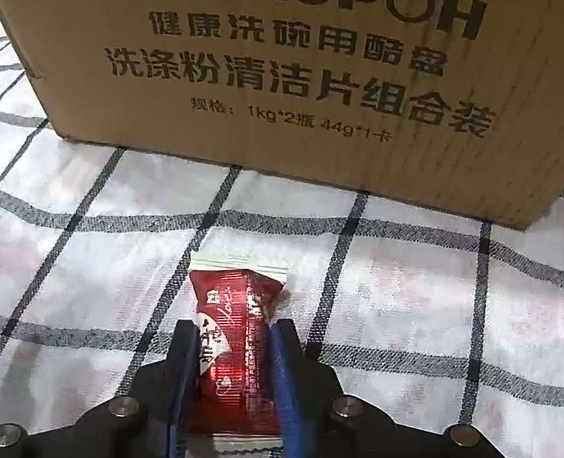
depth from camera for pixel (91, 196)
164 mm.
Calculate the distance from pixel (361, 380) to pixel (181, 100).
120 mm.
Between pixel (460, 409) and pixel (91, 196), what's the distance?
175 mm.
distance camera pixel (361, 380)
127 mm.
Which is closer: pixel (460, 409), pixel (327, 8)?
Pixel (327, 8).
Pixel (16, 230) — depth?
152 mm.
In three-dimensional space, how far apart are pixel (327, 8) and pixel (245, 453)?
135 mm.
For pixel (181, 100) and pixel (245, 453), which is farther from the camera?
Pixel (181, 100).
